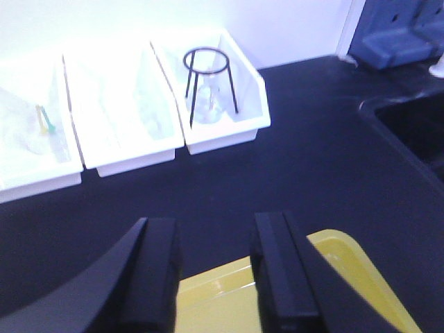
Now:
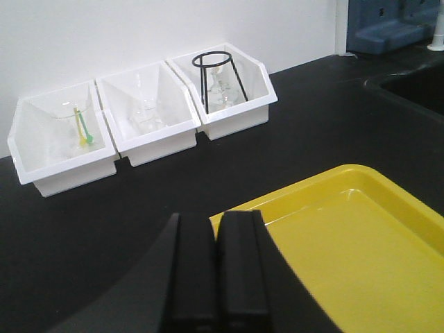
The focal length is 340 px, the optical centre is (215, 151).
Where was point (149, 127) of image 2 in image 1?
[123, 122]
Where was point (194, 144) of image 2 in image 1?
[172, 158]
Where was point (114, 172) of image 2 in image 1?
[79, 182]
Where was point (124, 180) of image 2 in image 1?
[89, 194]
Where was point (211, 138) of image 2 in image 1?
[192, 153]
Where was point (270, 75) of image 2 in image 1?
[264, 69]
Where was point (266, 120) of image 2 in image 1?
[254, 138]
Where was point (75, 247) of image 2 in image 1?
[31, 282]
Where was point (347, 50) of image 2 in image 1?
[349, 53]
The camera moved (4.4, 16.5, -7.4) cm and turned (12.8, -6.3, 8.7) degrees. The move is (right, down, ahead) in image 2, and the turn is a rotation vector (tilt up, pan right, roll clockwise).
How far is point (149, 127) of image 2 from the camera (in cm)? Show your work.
Same point in image 1: (123, 122)
Lens distortion: small
Corrected for the turn = (123, 122) rotated by (-12.8, 6.3, -8.7) degrees = (164, 209)
Disparity in y = 209 - 127 = 82 px
Pixels from centre = 209 - 151 = 58 px
Depth = (focal length × move down - pixels from centre × move ahead) / disparity = (340 × 16.5 - 58 × (-7.4)) / 82 = (5610 - (-429.2)) / 82 = 6039.2 / 82 = 73.6 cm
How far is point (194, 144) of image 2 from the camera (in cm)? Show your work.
Same point in image 1: (172, 158)
Lens distortion: small
Corrected for the turn = (172, 158) rotated by (-12.8, 6.3, -8.7) degrees = (216, 239)
Disparity in y = 239 - 144 = 95 px
Pixels from centre = 239 - 151 = 88 px
Depth = (focal length × move down - pixels from centre × move ahead) / disparity = (340 × 16.5 - 88 × (-7.4)) / 95 = (5610 - (-651.2)) / 95 = 6261.2 / 95 = 65.9 cm
